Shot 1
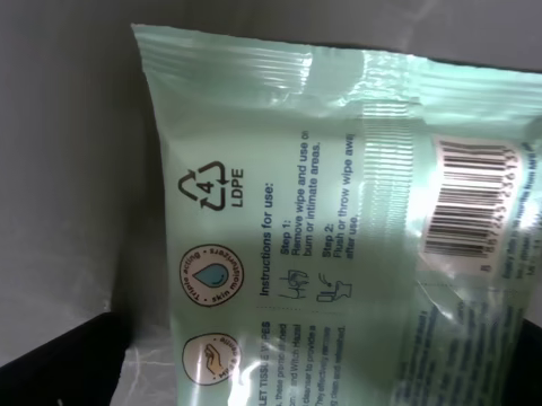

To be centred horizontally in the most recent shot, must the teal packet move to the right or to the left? left
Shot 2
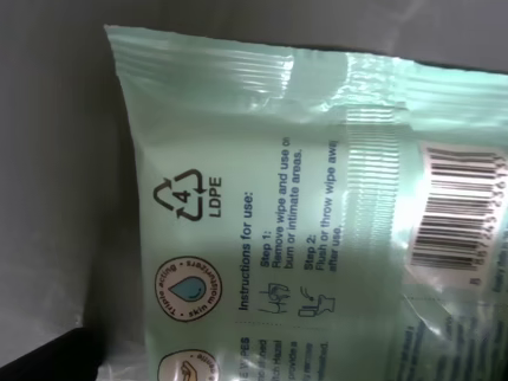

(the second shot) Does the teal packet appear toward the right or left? right
